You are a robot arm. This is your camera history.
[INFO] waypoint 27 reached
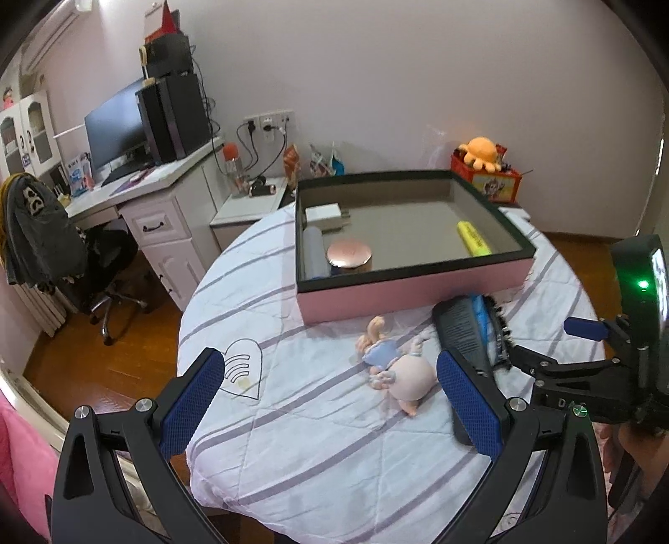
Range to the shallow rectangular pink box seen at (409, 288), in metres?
0.242 m
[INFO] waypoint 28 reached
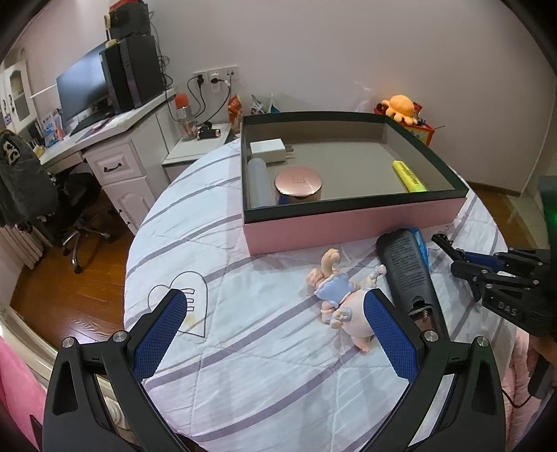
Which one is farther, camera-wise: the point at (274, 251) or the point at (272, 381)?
the point at (274, 251)
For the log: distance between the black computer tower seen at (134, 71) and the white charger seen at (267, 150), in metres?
0.870 m
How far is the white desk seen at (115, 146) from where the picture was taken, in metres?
0.636 m
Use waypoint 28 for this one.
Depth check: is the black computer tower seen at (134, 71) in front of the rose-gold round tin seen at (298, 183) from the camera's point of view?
no
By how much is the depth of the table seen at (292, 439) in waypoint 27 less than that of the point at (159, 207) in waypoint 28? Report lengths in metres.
0.094 m
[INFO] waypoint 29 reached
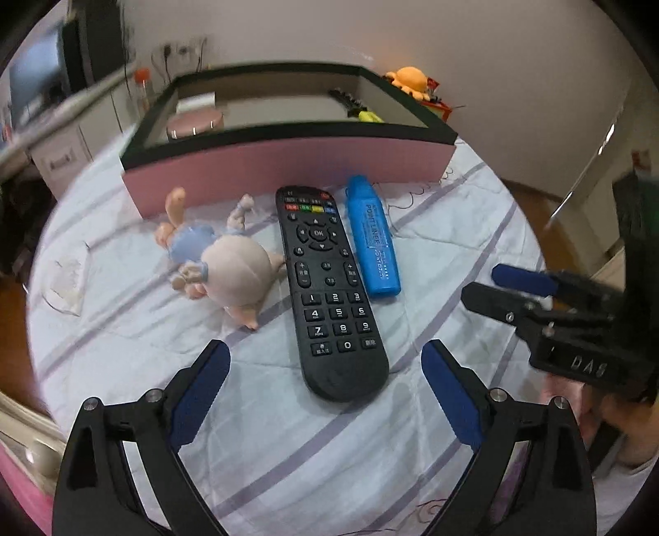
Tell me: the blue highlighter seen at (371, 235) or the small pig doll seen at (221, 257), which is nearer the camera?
the small pig doll
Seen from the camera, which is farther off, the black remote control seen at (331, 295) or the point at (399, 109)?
the point at (399, 109)
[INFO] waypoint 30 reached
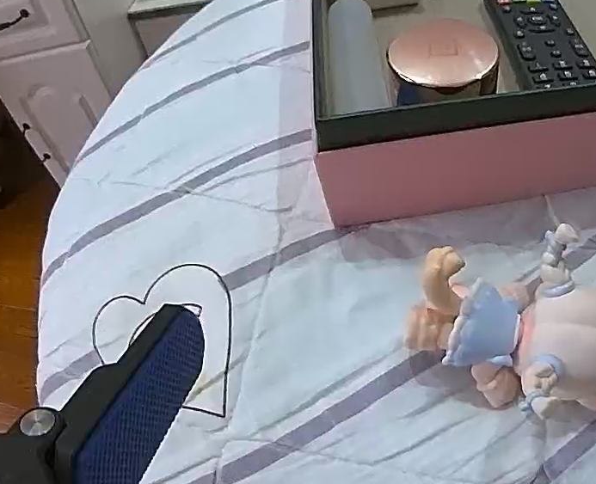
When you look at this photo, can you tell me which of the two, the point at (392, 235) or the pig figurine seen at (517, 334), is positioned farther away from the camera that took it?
the point at (392, 235)
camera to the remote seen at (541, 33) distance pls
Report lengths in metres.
0.242 m
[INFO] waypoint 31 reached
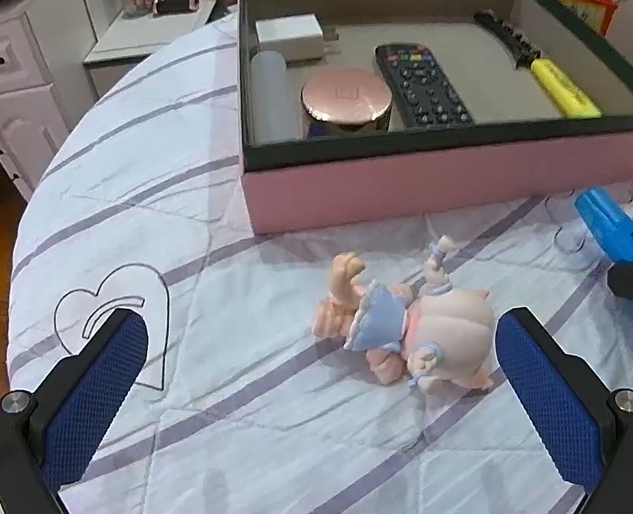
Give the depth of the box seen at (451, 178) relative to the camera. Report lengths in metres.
0.204 m
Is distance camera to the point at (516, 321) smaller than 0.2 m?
yes
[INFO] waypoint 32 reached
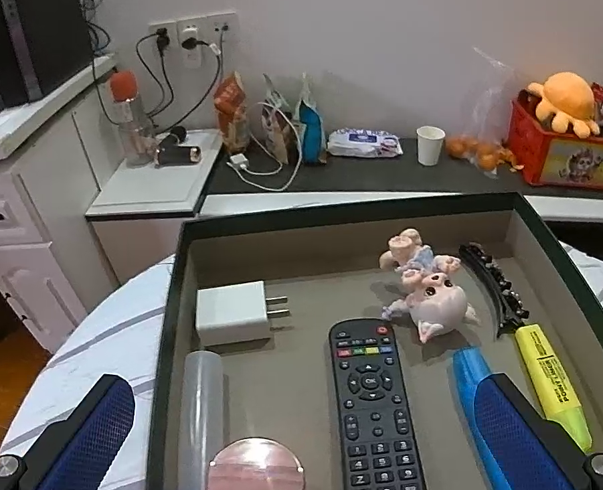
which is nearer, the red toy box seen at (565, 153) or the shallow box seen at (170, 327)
the shallow box
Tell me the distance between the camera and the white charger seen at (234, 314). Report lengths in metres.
0.276 m
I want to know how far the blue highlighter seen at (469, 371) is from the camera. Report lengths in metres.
0.237 m
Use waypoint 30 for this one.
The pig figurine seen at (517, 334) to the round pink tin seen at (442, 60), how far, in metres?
0.108 m
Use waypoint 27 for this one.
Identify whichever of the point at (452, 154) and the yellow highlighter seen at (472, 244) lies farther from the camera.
the point at (452, 154)
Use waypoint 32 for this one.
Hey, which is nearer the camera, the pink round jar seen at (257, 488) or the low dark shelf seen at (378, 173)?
the pink round jar
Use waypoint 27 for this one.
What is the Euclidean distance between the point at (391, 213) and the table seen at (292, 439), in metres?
0.344 m
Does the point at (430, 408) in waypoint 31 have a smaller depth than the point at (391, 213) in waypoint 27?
yes
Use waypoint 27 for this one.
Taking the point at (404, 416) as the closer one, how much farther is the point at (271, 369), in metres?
0.041 m
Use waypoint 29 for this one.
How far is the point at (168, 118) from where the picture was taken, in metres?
0.207 m
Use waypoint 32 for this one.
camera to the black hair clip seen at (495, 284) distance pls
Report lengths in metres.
0.295 m
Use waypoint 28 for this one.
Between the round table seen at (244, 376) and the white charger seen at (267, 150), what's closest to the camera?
the round table
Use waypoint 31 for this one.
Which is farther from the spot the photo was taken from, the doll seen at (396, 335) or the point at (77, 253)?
the point at (77, 253)
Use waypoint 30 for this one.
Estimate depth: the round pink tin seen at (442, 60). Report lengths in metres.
0.192 m
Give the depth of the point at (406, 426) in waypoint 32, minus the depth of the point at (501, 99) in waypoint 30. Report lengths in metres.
0.041 m
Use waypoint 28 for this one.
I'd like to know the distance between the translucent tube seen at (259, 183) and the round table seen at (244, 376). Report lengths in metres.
0.200 m
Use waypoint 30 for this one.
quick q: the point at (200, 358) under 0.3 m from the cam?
yes
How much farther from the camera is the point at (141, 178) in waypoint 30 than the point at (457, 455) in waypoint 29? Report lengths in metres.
0.163 m
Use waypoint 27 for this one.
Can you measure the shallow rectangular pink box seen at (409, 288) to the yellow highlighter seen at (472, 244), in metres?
0.144 m
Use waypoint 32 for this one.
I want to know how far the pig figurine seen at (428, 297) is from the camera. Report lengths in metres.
0.262 m
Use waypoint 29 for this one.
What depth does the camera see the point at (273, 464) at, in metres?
0.093 m
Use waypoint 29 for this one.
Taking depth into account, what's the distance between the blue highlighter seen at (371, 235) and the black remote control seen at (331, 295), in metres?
0.054 m
